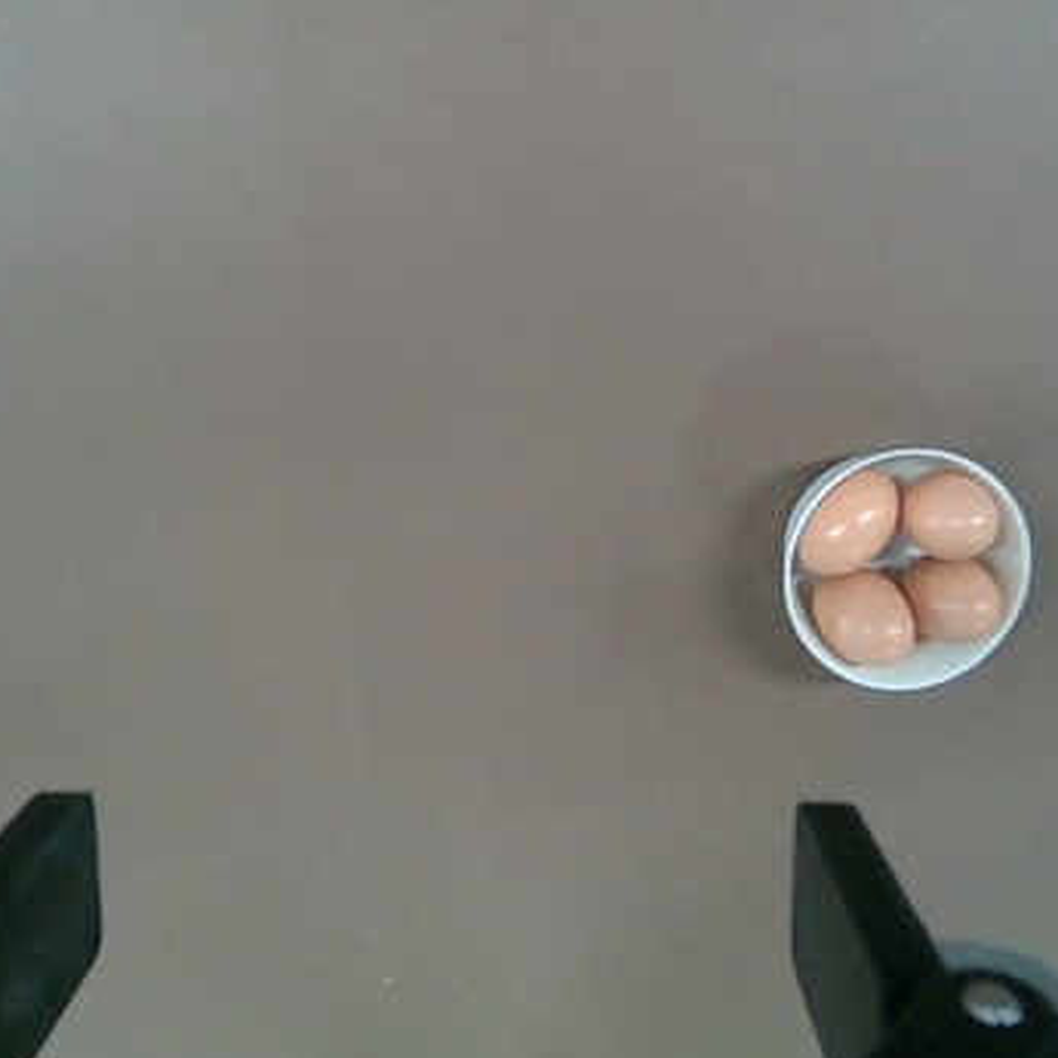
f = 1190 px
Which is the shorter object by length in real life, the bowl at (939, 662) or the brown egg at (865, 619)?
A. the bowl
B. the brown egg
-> B. the brown egg
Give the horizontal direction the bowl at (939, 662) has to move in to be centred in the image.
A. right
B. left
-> B. left
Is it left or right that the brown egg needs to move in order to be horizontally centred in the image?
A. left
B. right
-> A. left
